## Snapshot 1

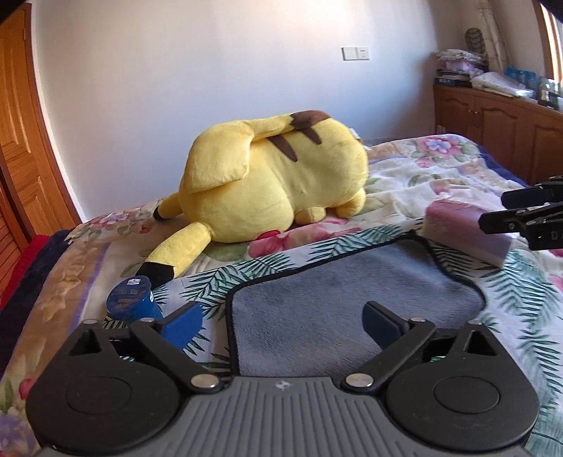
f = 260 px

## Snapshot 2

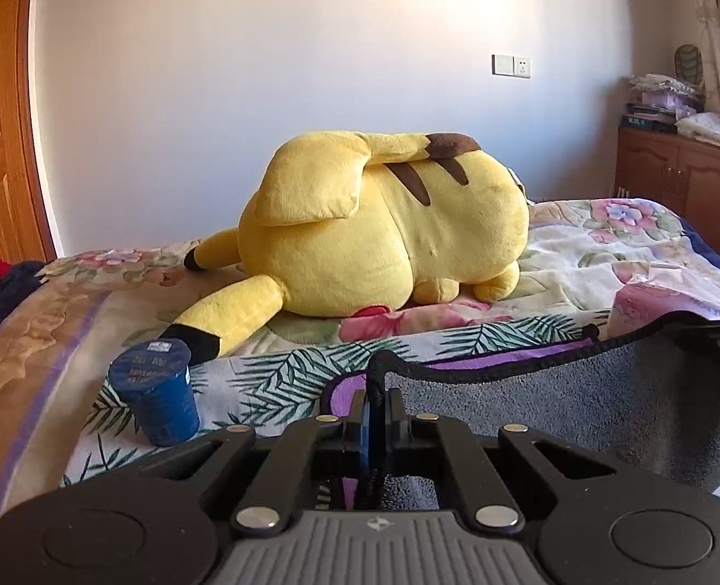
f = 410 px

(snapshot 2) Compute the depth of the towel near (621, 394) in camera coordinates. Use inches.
8.2
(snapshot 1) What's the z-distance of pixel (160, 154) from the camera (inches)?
52.4
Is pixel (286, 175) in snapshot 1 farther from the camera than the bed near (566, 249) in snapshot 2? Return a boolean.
false
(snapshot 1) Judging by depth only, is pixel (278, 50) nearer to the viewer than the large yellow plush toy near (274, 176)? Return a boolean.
false
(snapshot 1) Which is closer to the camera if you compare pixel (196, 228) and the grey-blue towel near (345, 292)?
grey-blue towel near (345, 292)
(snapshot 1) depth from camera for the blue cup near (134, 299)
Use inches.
11.0
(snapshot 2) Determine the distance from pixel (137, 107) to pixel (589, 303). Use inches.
60.8
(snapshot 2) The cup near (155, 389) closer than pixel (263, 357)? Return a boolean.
true
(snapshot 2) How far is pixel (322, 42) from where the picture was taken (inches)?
49.0
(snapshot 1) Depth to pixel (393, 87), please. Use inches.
52.5
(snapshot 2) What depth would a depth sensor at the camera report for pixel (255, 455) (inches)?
3.4
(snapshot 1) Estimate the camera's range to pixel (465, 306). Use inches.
9.3
